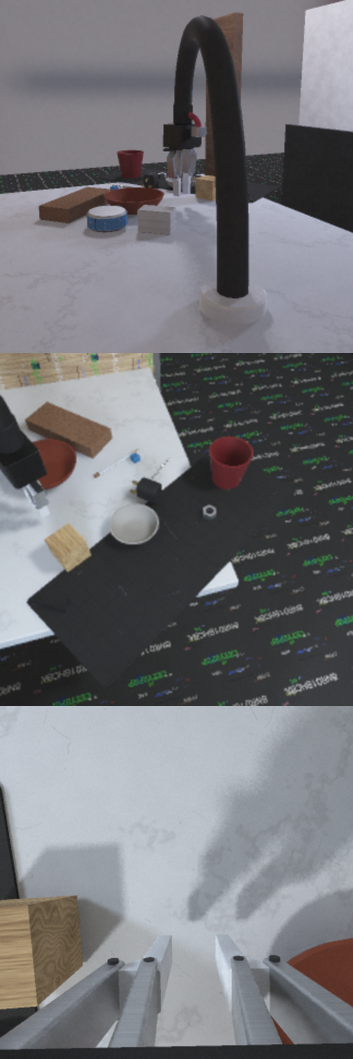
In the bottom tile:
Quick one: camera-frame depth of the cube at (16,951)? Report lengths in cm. 12.6
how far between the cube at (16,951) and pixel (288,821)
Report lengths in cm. 19.2
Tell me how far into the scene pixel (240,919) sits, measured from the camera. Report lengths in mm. 176
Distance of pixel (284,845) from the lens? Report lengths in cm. 17.2
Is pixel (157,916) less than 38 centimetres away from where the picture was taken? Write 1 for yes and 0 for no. 1
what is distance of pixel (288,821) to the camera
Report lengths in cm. 17.1
